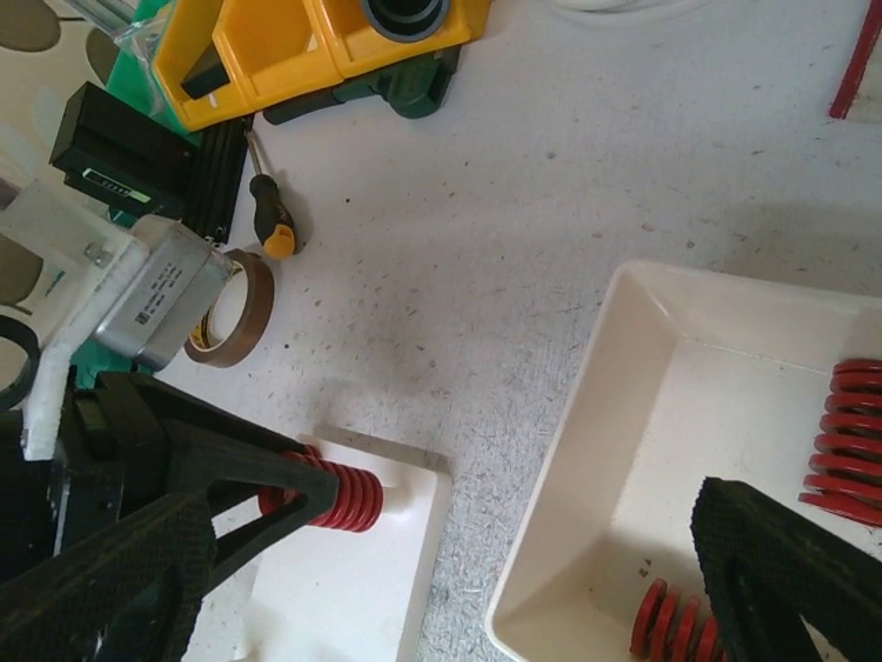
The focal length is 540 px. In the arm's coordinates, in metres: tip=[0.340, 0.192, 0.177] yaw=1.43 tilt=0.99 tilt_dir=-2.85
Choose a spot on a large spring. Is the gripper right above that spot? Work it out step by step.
Large spring: at (844, 483)
Going straight down, the gripper lands at: (658, 535)
Gap right in the image ≈ 0.067 m
Gap up in the image ≈ 0.014 m
Image right, in the arm's axes = (cos(yaw), sin(yaw)) = (cos(1.43), sin(1.43)) = (0.140, 0.990)
Image up, in the arm's axes = (-sin(yaw), cos(yaw)) = (-0.990, 0.140)
Move = gap right × image right + gap up × image up = 0.067 × (0.140, 0.990) + 0.014 × (-0.990, 0.140) = (-0.004, 0.068) m
Target = tip + move = (0.340, 0.192) + (-0.004, 0.068) = (0.336, 0.260) m
Distance to move = √((-0.004)² + 0.068²) = 0.068 m
Lined up (within 0.02 m)? 0.068 ≥ 0.02, so no
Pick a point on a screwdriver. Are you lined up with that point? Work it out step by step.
Screwdriver: at (273, 224)
Going straight down, the gripper lands at: (658, 535)
Gap right in the image ≈ -0.251 m
Gap up in the image ≈ 0.232 m
Image right, in the arm's axes = (cos(yaw), sin(yaw)) = (cos(1.43), sin(1.43)) = (0.140, 0.990)
Image up, in the arm's axes = (-sin(yaw), cos(yaw)) = (-0.990, 0.140)
Move = gap right × image right + gap up × image up = -0.251 × (0.140, 0.990) + 0.232 × (-0.990, 0.140) = (-0.265, -0.216) m
Target = tip + move = (0.340, 0.192) + (-0.265, -0.216) = (0.075, -0.024) m
Distance to move = √((-0.265)² + (-0.216)²) = 0.342 m
Lined up (within 0.02 m)? 0.342 ≥ 0.02, so no
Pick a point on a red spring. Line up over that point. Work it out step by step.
Red spring: at (356, 510)
Going straight down, the gripper lands at: (658, 535)
Gap right in the image ≈ -0.111 m
Gap up in the image ≈ 0.011 m
Image right, in the arm's axes = (cos(yaw), sin(yaw)) = (cos(1.43), sin(1.43)) = (0.140, 0.990)
Image up, in the arm's axes = (-sin(yaw), cos(yaw)) = (-0.990, 0.140)
Move = gap right × image right + gap up × image up = -0.111 × (0.140, 0.990) + 0.011 × (-0.990, 0.140) = (-0.026, -0.108) m
Target = tip + move = (0.340, 0.192) + (-0.026, -0.108) = (0.314, 0.084) m
Distance to move = √((-0.026)² + (-0.108)²) = 0.111 m
Already lined up (within 0.02 m)? 0.111 ≥ 0.02, so no
